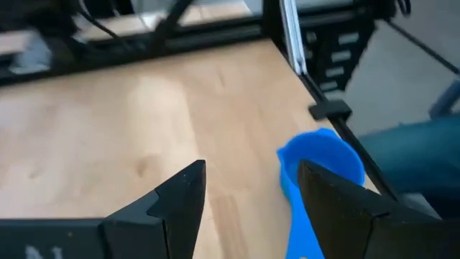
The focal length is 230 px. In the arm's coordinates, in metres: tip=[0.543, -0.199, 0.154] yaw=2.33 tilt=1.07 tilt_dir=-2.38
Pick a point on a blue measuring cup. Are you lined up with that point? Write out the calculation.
Blue measuring cup: at (318, 147)
Going straight down, the gripper lands at: (244, 255)
Gap right in the picture ≈ 0.083 m
Gap up in the picture ≈ 0.098 m
Picture right, in the arm's axes = (cos(yaw), sin(yaw)) = (cos(2.33), sin(2.33)) = (-0.688, 0.725)
Picture up, in the arm's axes = (-sin(yaw), cos(yaw)) = (-0.725, -0.688)
Move = gap right × picture right + gap up × picture up = 0.083 × (-0.688, 0.725) + 0.098 × (-0.725, -0.688) = (-0.128, -0.007) m
New position = tip + move = (0.543, -0.199) + (-0.128, -0.007) = (0.415, -0.206) m
Length of the move = √((-0.128)² + (-0.007)²) = 0.128 m
Lined up (within 0.02 m)? 0.128 ≥ 0.02, so no
